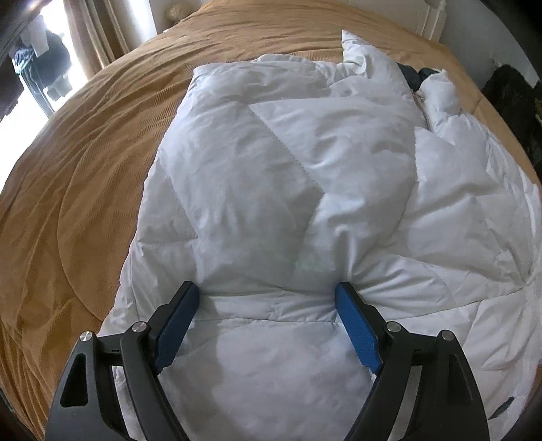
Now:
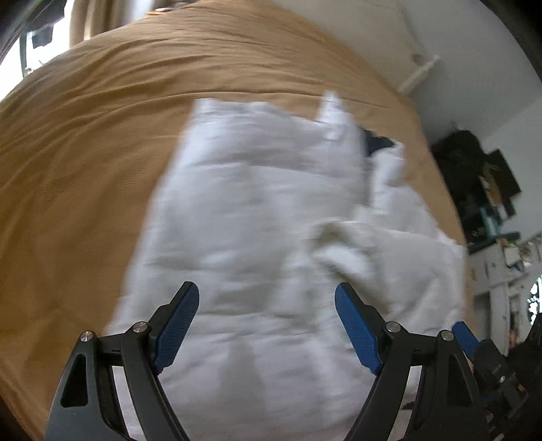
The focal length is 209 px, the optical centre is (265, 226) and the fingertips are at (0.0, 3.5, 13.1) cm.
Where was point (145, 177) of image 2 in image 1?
[147, 157]
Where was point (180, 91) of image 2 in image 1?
[184, 78]
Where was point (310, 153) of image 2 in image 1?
[335, 86]
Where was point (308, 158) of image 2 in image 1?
[332, 90]
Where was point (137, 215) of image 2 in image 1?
[138, 196]
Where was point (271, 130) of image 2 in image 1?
[279, 71]
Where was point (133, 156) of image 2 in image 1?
[139, 143]
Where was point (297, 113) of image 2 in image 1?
[315, 60]
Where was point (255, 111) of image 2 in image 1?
[260, 61]
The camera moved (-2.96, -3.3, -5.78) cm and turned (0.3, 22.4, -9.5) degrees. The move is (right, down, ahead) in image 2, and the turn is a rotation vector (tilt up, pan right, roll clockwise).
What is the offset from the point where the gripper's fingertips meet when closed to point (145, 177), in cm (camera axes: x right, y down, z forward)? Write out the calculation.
Match in image 1: (147, 157)
Lens distortion: large, but it mostly cancels out here
With the camera's turn undone = (147, 157) rotated by (-0.3, -22.4, 9.5) degrees = (22, 98)
Parallax in x = 22 - 145 = -123 px
Pixels from centre = 22 - 265 = -243 px
Depth = (focal length · move right - pixels from centre · move ahead) / parallax = (209 · (-2.96) - (-243) · (-5.78)) / (-123) = (-618.64 - 1404.54) / (-123) = -2023.18 / (-123) = 16.4 cm
Right of the camera ≈ -11.0 cm
Down from the camera ≈ -4.5 cm
Offset = (right, down, depth) - fingertips = (-11.0, -4.5, 16.4) - (0.0, 3.5, 13.1) = (-11.0, -8.0, 3.3) cm
Between the fingers? no
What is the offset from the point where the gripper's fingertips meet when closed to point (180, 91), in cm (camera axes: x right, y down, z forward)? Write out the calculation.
Match in image 1: (184, 78)
Lens distortion: large, but it mostly cancels out here
With the camera's turn undone = (184, 78) rotated by (-0.3, -22.4, 9.5) degrees = (104, 21)
Parallax in x = 104 - 180 = -76 px
Pixels from centre = 104 - 265 = -161 px
Depth = (focal length · move right - pixels from centre · move ahead) / parallax = (209 · (-2.96) - (-161) · (-5.78)) / (-76) = (-618.64 - 930.58) / (-76) = -1549.22 / (-76) = 20.4 cm
Right of the camera ≈ -10.6 cm
Down from the camera ≈ -16.9 cm
Offset = (right, down, depth) - fingertips = (-10.6, -16.9, 20.4) - (0.0, 3.5, 13.1) = (-10.6, -20.4, 7.3) cm
Between the fingers? no
